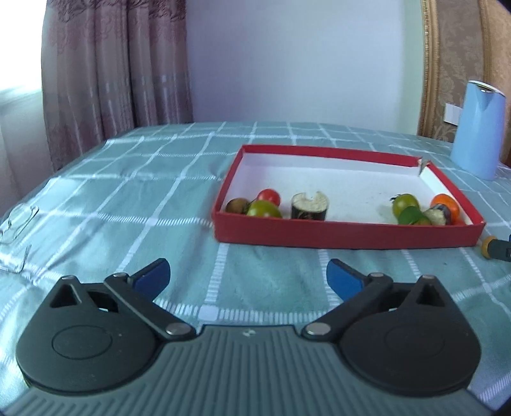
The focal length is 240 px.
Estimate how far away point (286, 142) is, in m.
0.48
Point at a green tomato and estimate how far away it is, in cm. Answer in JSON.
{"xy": [263, 210], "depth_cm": 21.2}
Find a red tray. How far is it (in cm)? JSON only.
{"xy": [348, 235], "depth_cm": 19.4}
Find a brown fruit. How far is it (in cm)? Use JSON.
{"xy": [237, 205], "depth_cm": 23.1}
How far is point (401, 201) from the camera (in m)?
0.23
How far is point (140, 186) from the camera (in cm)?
32.1
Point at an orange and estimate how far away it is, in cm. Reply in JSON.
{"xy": [445, 203], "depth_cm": 21.2}
